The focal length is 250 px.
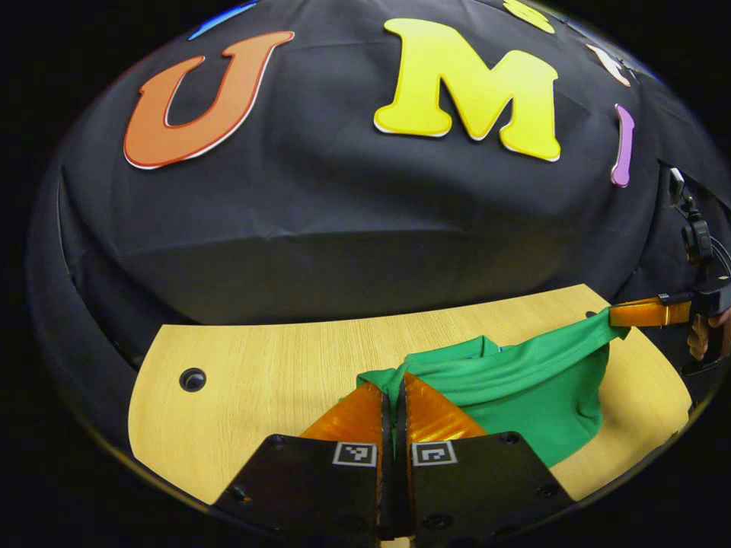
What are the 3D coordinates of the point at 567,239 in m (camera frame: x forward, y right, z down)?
(0.380, 0.424, -0.088)

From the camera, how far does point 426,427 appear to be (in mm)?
80

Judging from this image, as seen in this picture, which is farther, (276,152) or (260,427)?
(276,152)

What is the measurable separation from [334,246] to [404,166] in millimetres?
155

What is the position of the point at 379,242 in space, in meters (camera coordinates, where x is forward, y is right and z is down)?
(0.338, 0.019, -0.050)

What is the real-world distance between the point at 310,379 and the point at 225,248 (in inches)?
9.33

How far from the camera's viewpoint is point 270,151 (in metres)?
0.26

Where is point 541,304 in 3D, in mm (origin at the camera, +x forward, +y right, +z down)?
(419, 373, 75)

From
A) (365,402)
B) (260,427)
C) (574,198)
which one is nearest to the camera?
(365,402)

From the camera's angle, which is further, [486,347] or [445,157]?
[486,347]

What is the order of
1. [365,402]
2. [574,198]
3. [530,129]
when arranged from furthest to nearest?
1. [574,198]
2. [530,129]
3. [365,402]

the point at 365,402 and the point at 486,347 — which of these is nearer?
the point at 365,402

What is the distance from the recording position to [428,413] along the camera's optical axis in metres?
0.09

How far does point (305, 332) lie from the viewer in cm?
37.4

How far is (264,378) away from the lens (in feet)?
0.94

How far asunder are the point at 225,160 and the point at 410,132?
250mm

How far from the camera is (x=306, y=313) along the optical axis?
394 mm

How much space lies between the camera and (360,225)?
0.32 meters

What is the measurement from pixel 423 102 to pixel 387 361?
41.3 cm

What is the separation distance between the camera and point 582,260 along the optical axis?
428mm

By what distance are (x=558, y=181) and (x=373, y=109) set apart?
1.154 feet

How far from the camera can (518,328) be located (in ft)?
1.19

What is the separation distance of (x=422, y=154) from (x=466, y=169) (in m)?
0.07
